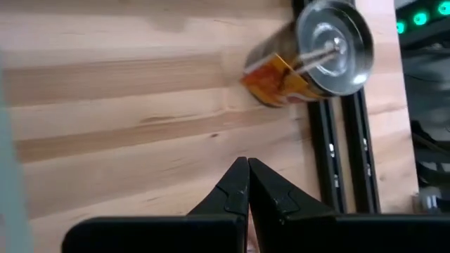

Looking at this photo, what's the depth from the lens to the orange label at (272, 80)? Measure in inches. 8.3 in.
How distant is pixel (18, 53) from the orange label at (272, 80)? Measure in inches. 8.1 in.
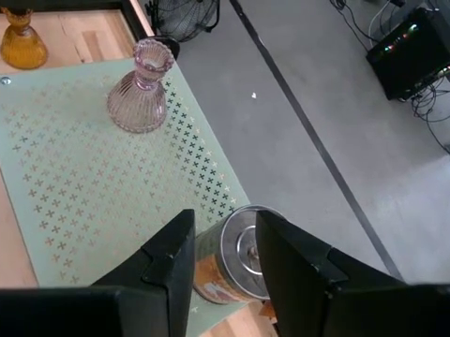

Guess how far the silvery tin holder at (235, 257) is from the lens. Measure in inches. 9.3 in.
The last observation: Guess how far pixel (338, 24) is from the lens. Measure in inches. 105.9 in.
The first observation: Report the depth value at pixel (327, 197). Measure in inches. 10.7 in.
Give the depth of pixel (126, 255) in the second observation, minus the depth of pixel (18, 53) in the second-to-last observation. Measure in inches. 4.1 in.
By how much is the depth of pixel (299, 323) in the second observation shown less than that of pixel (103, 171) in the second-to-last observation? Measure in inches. 4.7 in.
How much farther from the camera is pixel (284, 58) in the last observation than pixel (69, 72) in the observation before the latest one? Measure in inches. 78.7 in.
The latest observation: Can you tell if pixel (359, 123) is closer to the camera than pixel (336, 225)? No.
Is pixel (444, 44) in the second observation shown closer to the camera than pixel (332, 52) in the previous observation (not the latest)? No.
